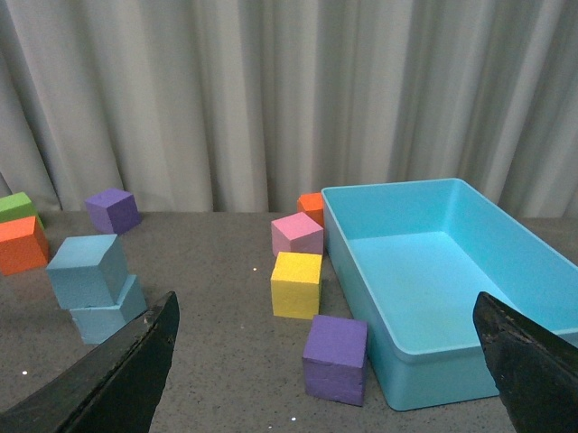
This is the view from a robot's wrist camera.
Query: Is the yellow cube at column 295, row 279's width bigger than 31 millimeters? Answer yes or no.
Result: Yes.
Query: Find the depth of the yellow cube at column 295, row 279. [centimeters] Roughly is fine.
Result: It's about 44 centimeters away.
